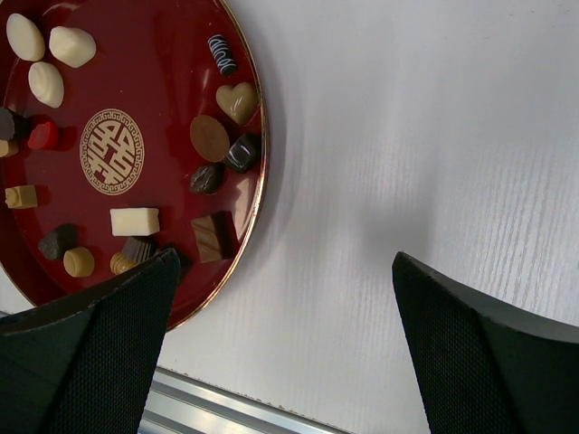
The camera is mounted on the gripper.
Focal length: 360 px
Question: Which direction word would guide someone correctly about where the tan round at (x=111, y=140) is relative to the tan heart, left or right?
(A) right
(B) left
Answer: B

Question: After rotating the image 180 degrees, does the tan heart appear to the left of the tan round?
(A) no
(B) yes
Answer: B

